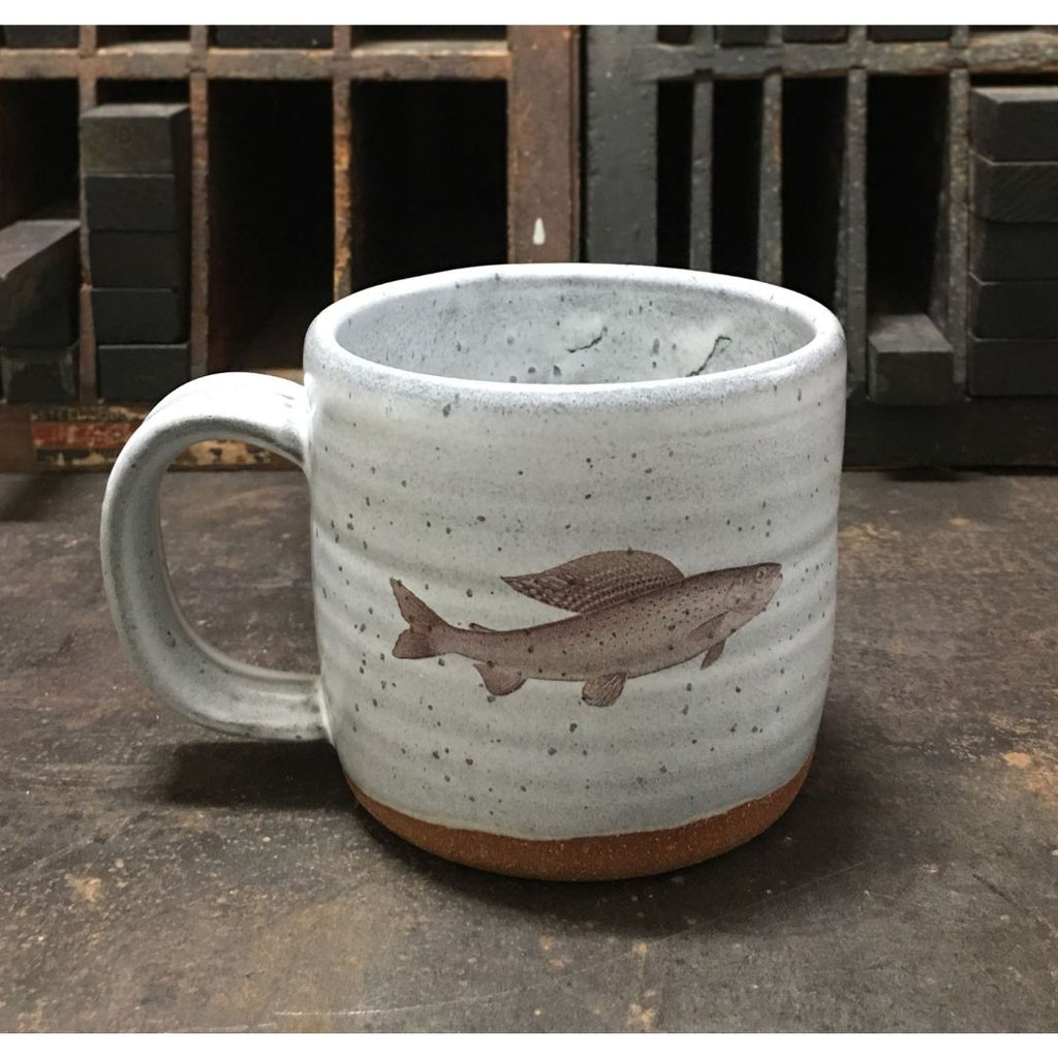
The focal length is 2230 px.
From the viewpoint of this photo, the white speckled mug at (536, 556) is 14.0in away.
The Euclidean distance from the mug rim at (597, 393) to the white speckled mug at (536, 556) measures 1.1in.
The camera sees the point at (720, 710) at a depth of 14.7in.
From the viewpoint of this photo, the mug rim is 13.8in away.
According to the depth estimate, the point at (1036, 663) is 18.5in from the camera.
